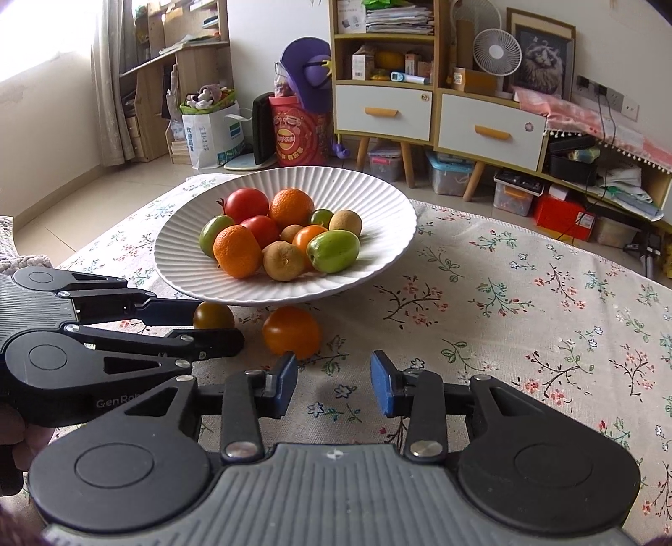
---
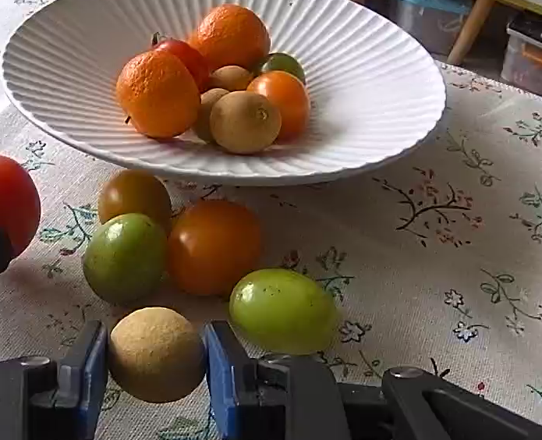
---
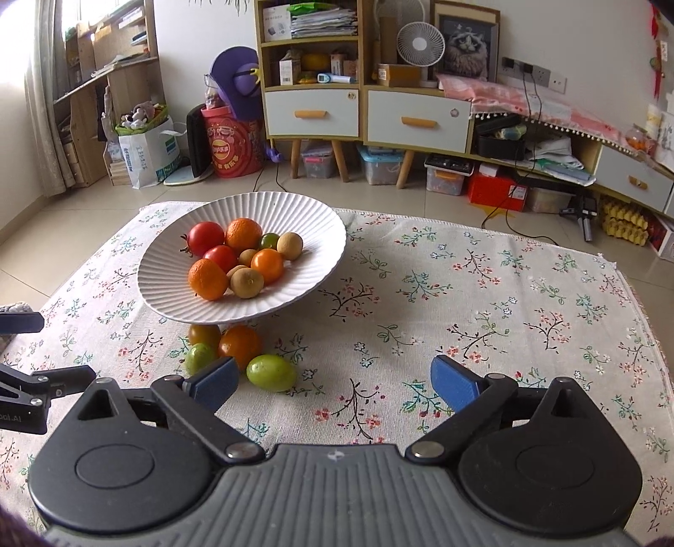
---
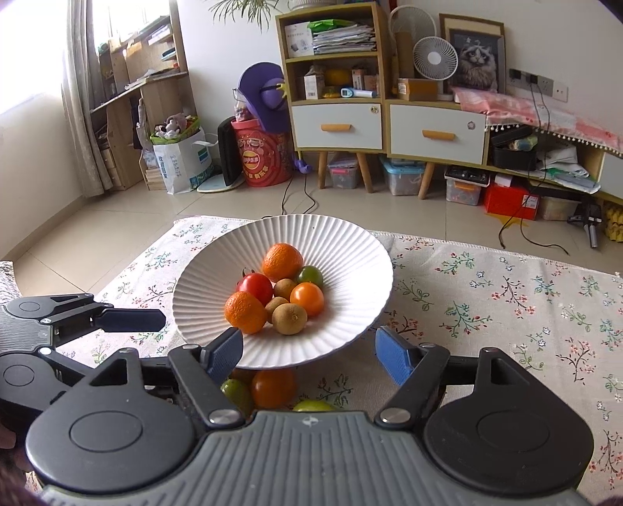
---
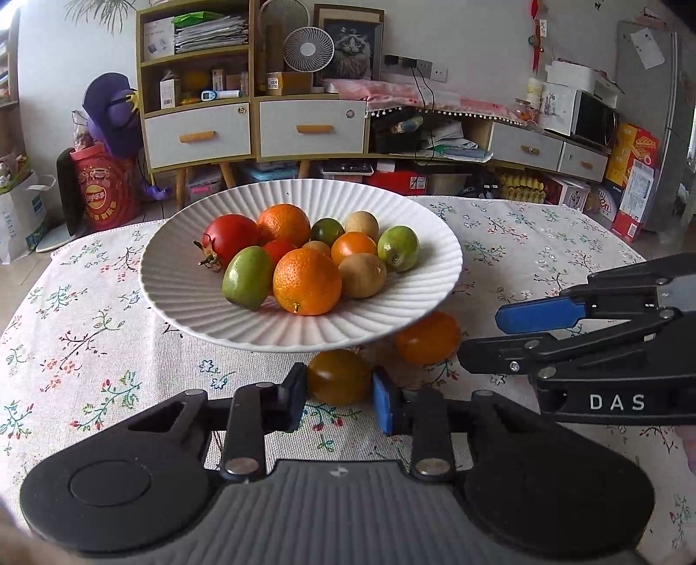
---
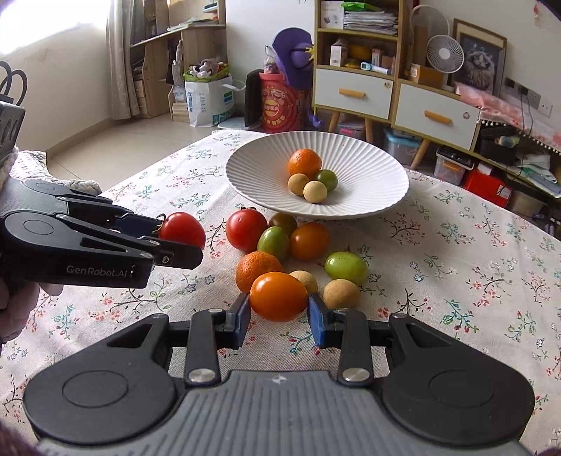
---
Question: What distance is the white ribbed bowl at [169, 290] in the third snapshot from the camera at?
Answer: 252 mm

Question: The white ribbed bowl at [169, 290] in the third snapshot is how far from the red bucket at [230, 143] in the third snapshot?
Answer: 1154 mm

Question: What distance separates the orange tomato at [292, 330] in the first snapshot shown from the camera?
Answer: 167 mm

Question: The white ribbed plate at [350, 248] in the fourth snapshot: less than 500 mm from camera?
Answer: Yes

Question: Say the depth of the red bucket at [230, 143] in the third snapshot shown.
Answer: 1185 mm

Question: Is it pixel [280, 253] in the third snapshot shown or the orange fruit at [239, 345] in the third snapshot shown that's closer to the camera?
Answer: The orange fruit at [239, 345] in the third snapshot shown

